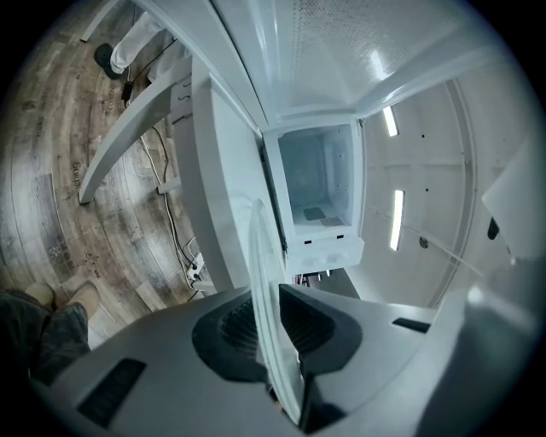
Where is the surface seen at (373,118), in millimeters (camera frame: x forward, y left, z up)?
(2343, -2698, 2744)

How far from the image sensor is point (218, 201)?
0.102m

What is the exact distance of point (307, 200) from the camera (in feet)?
1.859

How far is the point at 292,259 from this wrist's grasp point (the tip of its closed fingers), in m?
0.280

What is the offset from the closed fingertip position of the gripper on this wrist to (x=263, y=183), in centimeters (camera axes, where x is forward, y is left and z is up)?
(15.8, 2.6, 13.4)

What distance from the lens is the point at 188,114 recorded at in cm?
10.6

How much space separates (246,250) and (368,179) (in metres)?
4.718

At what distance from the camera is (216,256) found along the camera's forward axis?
5.02 inches

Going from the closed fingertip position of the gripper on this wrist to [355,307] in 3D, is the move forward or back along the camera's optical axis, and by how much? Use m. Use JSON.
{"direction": "back", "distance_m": 0.052}

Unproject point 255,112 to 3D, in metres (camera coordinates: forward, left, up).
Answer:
(0.151, 0.023, 0.156)

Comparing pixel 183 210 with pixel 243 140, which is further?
pixel 183 210

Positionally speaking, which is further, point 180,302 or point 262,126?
point 180,302

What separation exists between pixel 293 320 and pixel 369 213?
4.654 meters

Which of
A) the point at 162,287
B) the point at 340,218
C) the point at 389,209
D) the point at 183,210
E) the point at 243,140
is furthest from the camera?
the point at 389,209

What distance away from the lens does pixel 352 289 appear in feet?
8.977

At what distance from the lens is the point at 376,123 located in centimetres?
231.1

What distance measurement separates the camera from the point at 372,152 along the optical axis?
293.5 cm

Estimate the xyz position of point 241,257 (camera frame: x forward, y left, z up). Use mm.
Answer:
(111, 27, -32)

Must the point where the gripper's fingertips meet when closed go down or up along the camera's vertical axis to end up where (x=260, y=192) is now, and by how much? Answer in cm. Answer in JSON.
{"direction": "up", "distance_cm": 10.4}

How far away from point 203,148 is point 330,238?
382 millimetres

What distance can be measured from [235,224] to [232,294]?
5.5 centimetres

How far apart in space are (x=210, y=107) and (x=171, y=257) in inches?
37.04

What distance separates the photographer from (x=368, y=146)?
3.034 m

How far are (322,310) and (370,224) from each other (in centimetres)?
466.6

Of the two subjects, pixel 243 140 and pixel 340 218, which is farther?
pixel 340 218

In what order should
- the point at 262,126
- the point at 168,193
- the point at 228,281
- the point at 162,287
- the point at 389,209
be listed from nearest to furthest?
1. the point at 228,281
2. the point at 262,126
3. the point at 162,287
4. the point at 168,193
5. the point at 389,209

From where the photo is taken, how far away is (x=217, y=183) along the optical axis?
3.88 inches
